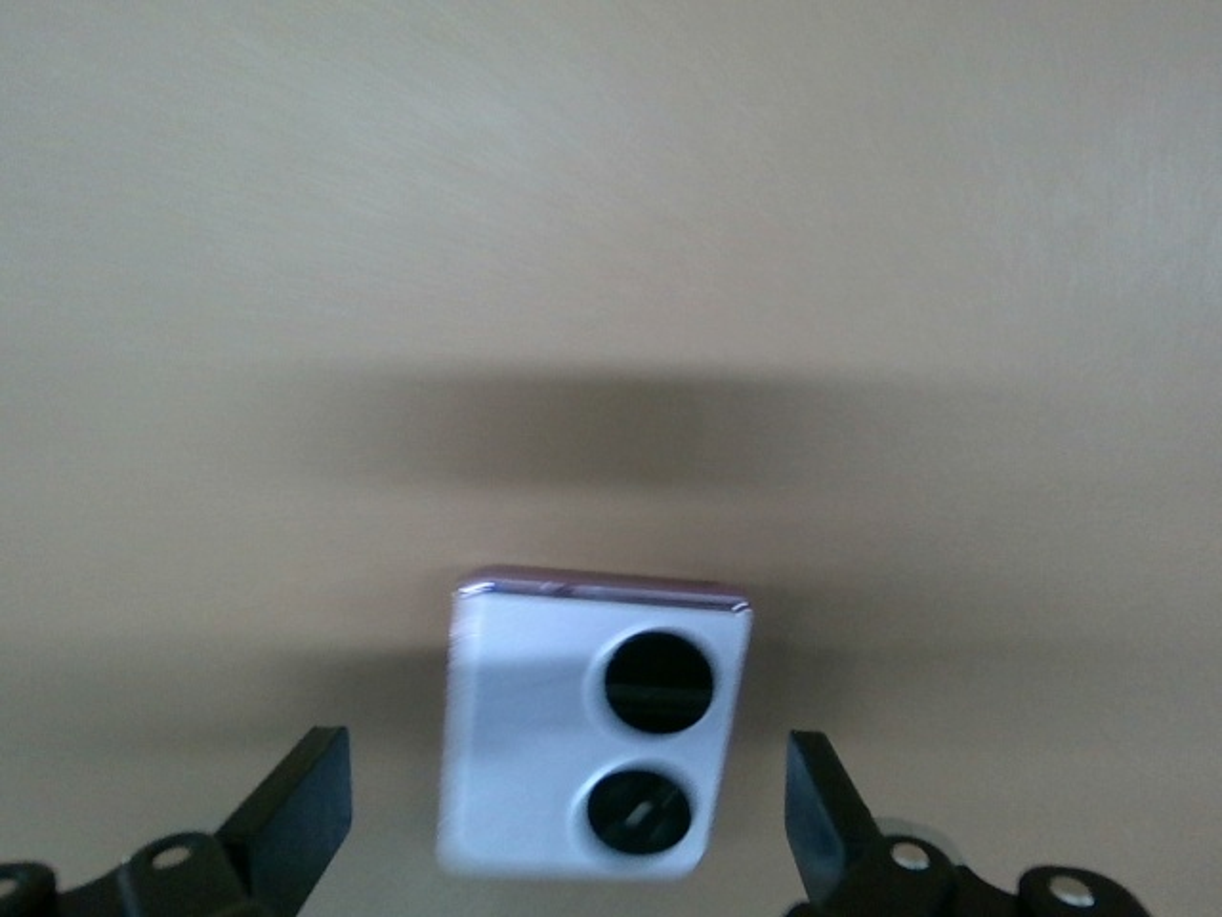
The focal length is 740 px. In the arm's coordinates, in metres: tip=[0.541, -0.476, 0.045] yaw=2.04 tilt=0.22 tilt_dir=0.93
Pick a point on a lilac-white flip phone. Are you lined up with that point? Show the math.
Lilac-white flip phone: at (592, 726)
Going straight down, the gripper lands at: (566, 676)
Gap right in the picture ≈ 0.006 m
Gap up in the picture ≈ -0.014 m
Picture right, in the arm's axes = (cos(yaw), sin(yaw)) = (cos(2.04), sin(2.04)) = (-0.452, 0.892)
Picture up, in the arm's axes = (-sin(yaw), cos(yaw)) = (-0.892, -0.452)
Move = gap right × picture right + gap up × picture up = 0.006 × (-0.452, 0.892) + (-0.014) × (-0.892, -0.452) = (0.010, 0.012) m
Goal = tip + move = (0.541, -0.476) + (0.010, 0.012) = (0.551, -0.464) m
Length of the move = √(0.010² + 0.012²) = 0.016 m
Lined up (within 0.02 m)? 0.016 < 0.02, so yes
